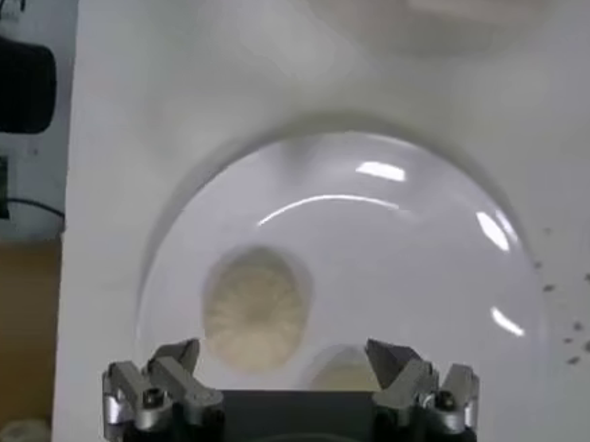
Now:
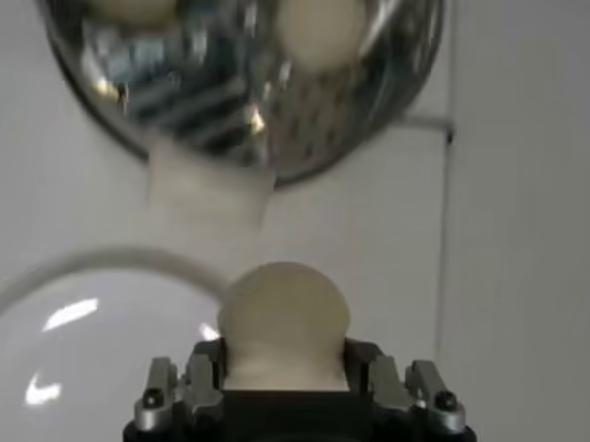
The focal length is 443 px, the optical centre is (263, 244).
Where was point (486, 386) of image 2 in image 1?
out of view
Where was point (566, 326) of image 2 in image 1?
out of view
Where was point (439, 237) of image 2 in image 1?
out of view
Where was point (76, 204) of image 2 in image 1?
[264, 83]
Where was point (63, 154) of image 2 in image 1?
[245, 22]
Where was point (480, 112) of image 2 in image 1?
out of view
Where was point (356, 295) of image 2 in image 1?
out of view
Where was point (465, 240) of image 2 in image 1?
out of view
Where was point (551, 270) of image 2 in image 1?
out of view
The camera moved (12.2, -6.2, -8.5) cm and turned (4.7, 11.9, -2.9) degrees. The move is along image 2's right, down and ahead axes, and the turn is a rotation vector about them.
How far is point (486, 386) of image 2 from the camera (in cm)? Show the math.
Same point in image 1: out of view, so can't triangulate
Estimated depth ~ 51.3 cm
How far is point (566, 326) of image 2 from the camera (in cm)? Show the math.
Same point in image 1: out of view, so can't triangulate
Estimated depth ~ 55.4 cm
